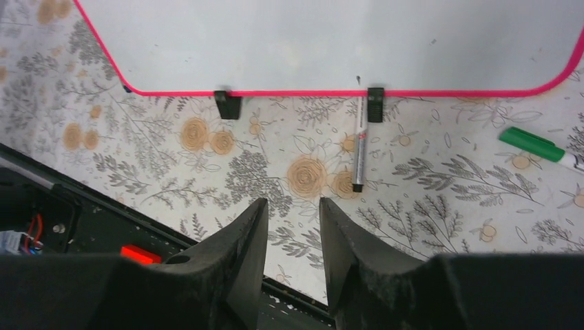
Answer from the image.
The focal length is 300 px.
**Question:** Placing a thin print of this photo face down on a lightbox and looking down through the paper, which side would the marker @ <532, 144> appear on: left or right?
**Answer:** left

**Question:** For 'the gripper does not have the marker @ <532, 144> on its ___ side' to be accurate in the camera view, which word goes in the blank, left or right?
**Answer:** left

